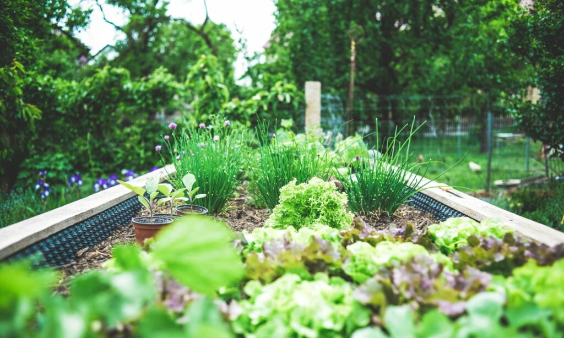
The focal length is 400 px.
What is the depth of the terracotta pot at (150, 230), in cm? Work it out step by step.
Edge pixels: (136, 242), (170, 217)
Physical size ≈ 20.9 cm
Apparent size = √((170 − 136)² + (242 − 217)²) = 42 px
Depth = focal length × physical size / apparent size = 400 × 20.9 / 42 = 199.0 cm
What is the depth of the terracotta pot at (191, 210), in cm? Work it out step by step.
Edge pixels: (175, 210), (207, 209)
Physical size ≈ 18.3 cm
Apparent size = √((207 − 175)² + (210 − 209)²) = 32 px
Depth = focal length × physical size / apparent size = 400 × 18.3 / 32 = 228.8 cm
